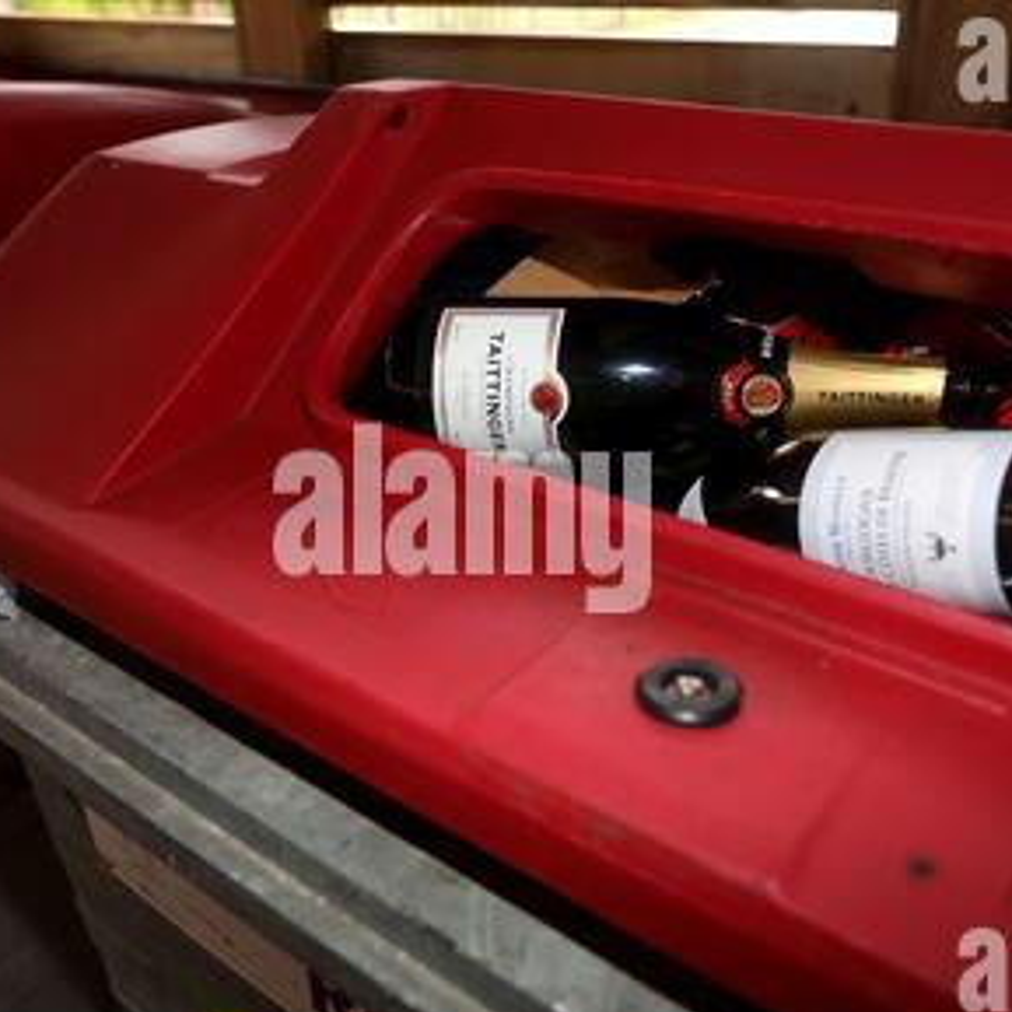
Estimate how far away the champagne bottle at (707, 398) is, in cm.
68.8
